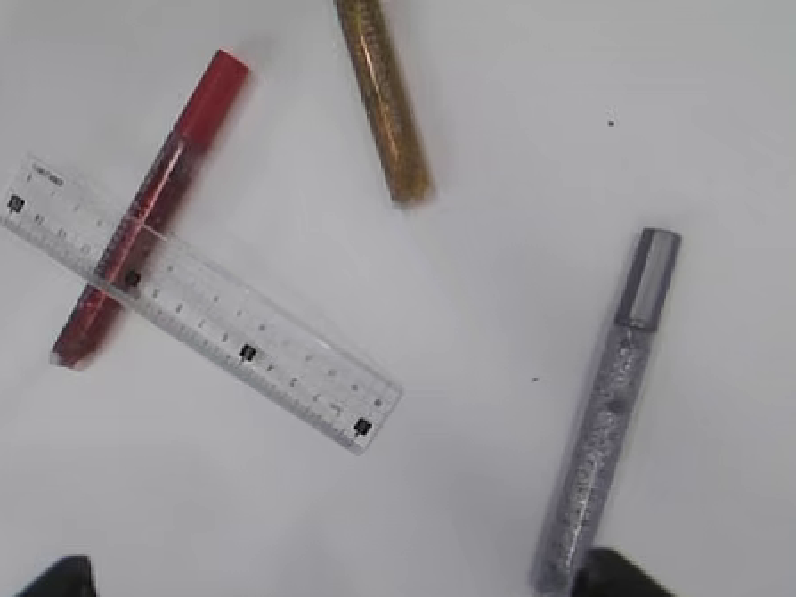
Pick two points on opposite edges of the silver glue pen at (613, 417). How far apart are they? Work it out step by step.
Physical size ≈ 1.5 cm
Opposite edges: (585, 409), (629, 423)
Size in pixels = √((629 − 585)² + (423 − 409)²) = 46 px
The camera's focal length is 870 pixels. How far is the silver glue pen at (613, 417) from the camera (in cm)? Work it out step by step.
Distance from the camera = focal length × physical size / size in pixels = 870 × 1.5 / 46 = 28.4 cm
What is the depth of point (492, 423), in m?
0.308
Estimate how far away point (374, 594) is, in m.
0.322
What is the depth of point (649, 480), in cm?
29.8
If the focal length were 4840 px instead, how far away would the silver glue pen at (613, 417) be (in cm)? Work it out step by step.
Distance from the camera = focal length × physical size / size in pixels = 4840 × 1.5 / 46 = 157.8 cm
